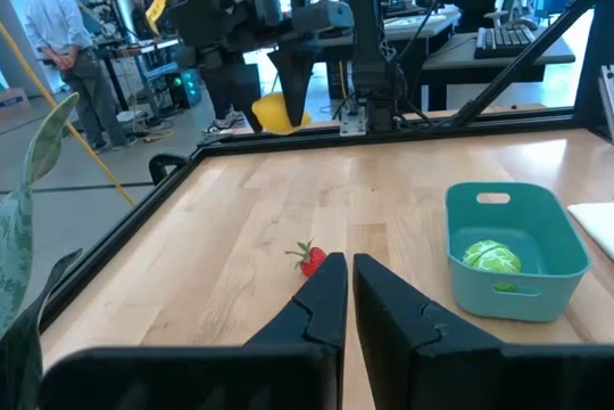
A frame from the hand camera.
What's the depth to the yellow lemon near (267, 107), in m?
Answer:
Close to 0.360 m.
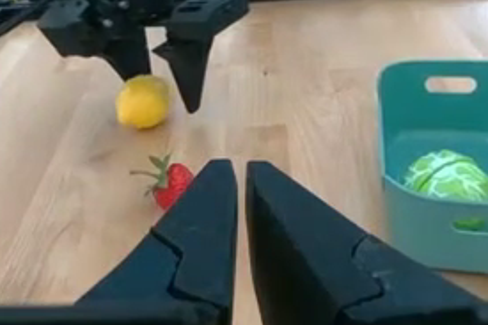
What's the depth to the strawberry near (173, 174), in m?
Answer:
Close to 0.380 m.
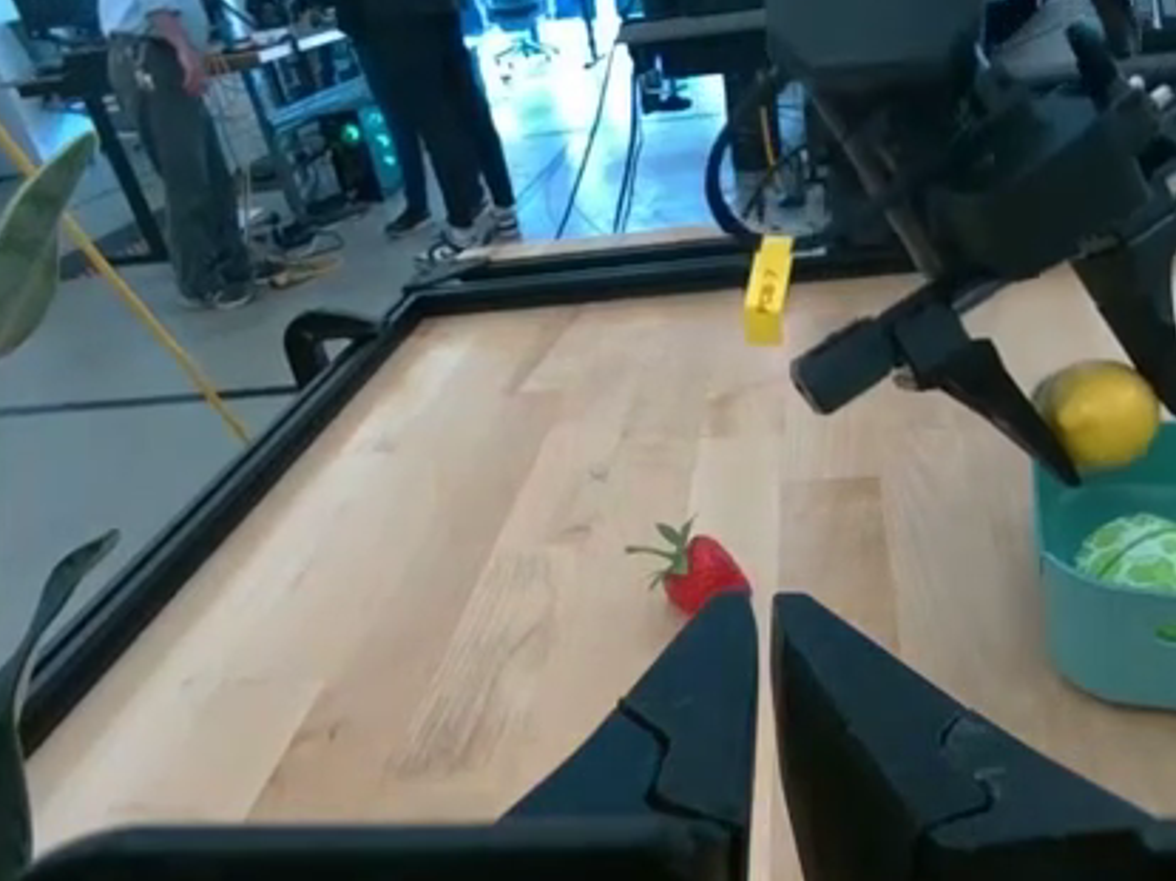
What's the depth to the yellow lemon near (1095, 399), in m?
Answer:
Close to 0.336 m.
